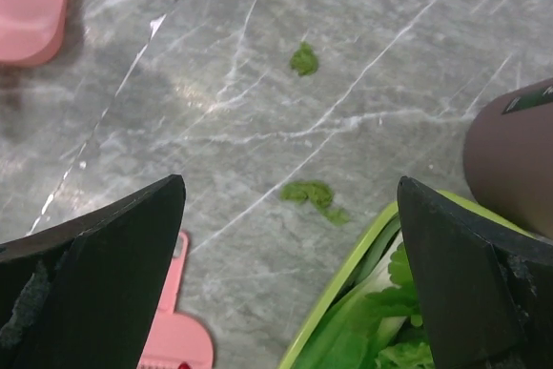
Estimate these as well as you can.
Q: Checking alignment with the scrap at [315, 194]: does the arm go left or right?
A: right
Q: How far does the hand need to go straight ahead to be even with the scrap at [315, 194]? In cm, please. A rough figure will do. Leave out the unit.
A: 13
